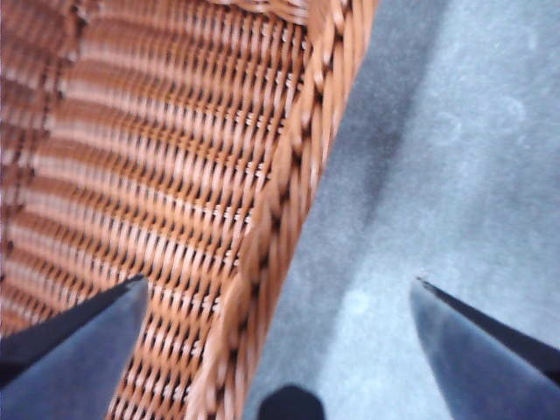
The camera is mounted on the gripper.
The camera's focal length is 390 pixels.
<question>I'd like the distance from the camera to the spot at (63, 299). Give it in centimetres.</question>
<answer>20.0cm from the camera.</answer>
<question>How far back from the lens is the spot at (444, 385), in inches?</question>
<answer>4.4in from the camera.</answer>
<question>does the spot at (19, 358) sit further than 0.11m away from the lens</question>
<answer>nope</answer>
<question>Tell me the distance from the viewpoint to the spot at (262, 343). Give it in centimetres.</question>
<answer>It's roughly 12.3cm from the lens.</answer>
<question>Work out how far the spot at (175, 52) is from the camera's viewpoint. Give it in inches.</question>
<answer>7.6in, roughly.</answer>
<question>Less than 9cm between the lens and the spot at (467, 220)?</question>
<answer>nope</answer>
